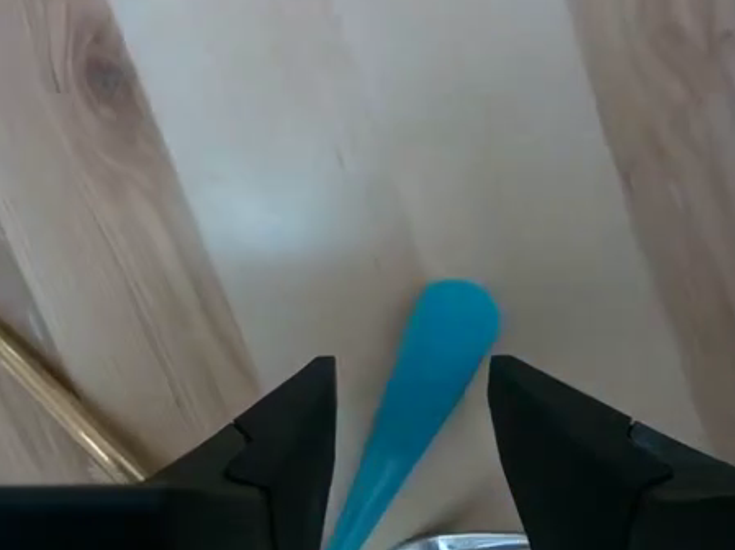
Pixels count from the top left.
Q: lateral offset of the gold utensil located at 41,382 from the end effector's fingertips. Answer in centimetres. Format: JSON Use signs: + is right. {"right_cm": -8.5}
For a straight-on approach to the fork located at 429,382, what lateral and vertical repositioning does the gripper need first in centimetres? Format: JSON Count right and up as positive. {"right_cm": 0.3, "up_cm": -0.1}
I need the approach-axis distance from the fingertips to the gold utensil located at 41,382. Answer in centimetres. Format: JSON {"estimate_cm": 1.0}
